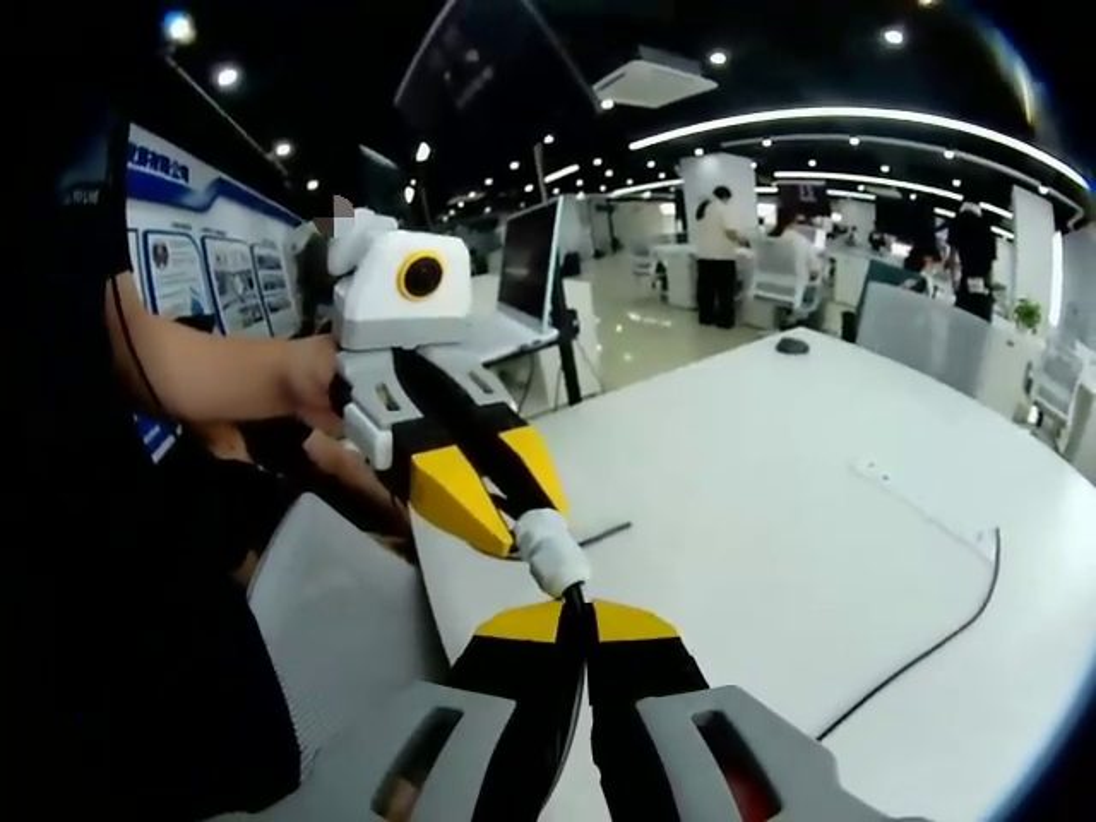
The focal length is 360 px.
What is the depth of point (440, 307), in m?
0.175
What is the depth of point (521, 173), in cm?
465.6
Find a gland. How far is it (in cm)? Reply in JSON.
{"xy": [548, 548], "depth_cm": 11.6}
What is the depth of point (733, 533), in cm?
37.5
